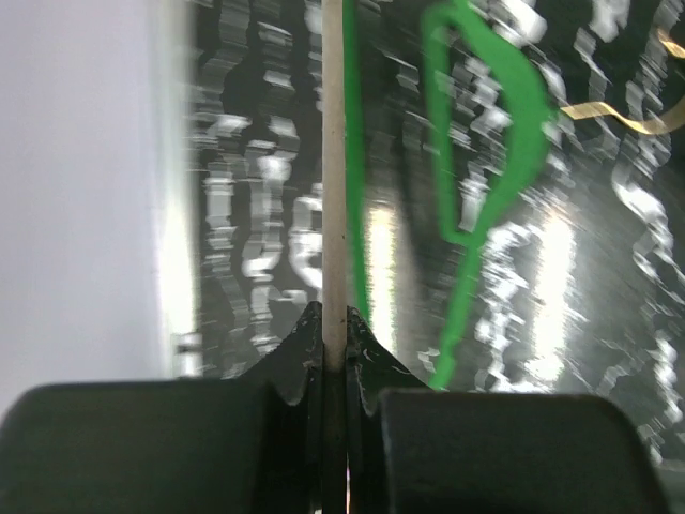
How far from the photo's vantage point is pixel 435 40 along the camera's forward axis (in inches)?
10.67

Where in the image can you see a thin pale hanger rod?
(333, 161)

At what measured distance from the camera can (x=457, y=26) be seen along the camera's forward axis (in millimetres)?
266

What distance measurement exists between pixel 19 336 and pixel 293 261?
0.663 ft

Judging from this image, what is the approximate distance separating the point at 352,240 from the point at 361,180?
0.142 ft

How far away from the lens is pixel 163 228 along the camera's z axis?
1.133 ft

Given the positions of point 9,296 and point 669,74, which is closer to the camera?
point 669,74

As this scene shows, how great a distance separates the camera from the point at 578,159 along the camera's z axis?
26.2cm

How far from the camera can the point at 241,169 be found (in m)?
0.316

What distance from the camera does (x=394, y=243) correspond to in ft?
0.973

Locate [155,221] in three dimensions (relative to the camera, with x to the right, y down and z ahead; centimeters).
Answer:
(-15.7, -3.3, 34.7)

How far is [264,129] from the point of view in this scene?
30.7 centimetres

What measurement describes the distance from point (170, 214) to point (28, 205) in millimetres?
94

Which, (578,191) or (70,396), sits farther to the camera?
(578,191)

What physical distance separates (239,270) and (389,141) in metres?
0.150

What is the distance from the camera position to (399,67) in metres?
0.279

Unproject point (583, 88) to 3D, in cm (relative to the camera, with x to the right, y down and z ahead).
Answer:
(14.9, -10.7, 25.6)

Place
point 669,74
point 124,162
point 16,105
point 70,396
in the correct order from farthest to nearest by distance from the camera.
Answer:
point 124,162, point 16,105, point 669,74, point 70,396
